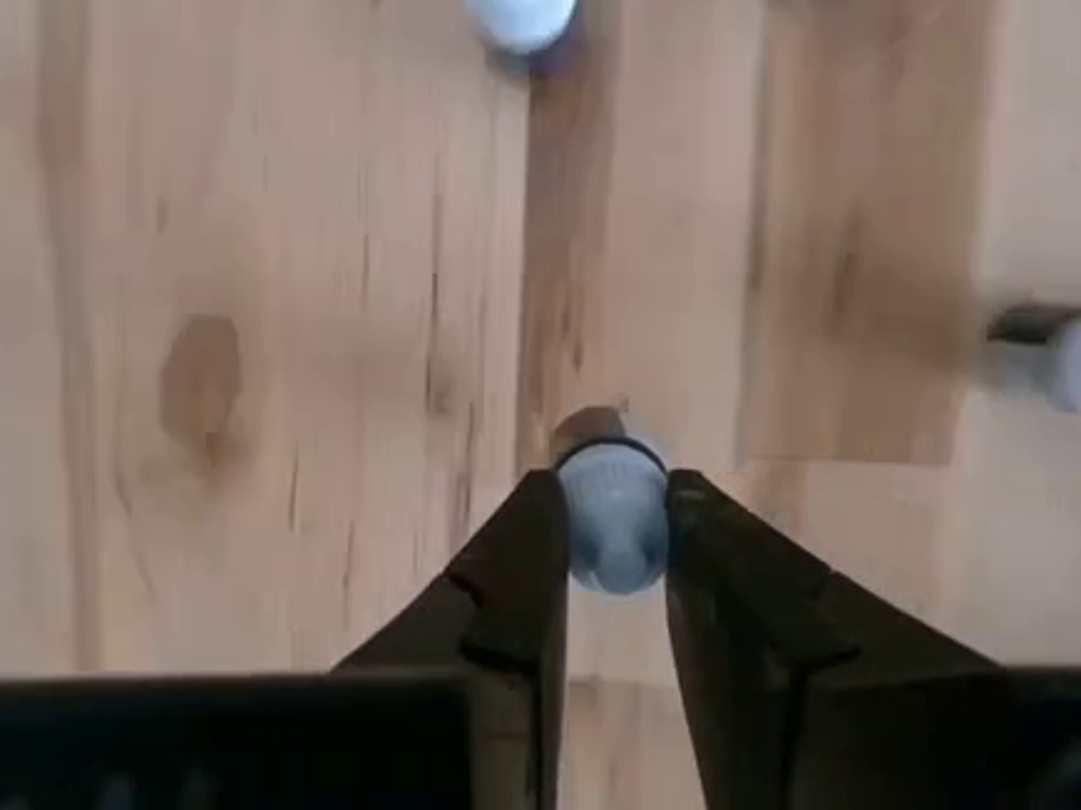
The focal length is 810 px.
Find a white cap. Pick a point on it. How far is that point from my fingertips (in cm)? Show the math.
Where the fingertips would meet: pixel (625, 505), depth ≈ 10.9 cm
White cap: pixel (610, 485), depth ≈ 11.0 cm
Forward = object depth − fingertip depth = 11.0 − 10.9 = 0.1 cm
Right of the fingertips ≈ -0.2 cm
Down from the fingertips ≈ -0.3 cm
Straight-line distance = √(forward² + right² + down²) = √(0.1² + (-0.2)² + (-0.3)²) = 0.4 cm
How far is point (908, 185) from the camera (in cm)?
15.7
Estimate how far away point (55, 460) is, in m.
0.176
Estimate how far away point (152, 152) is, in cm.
16.2
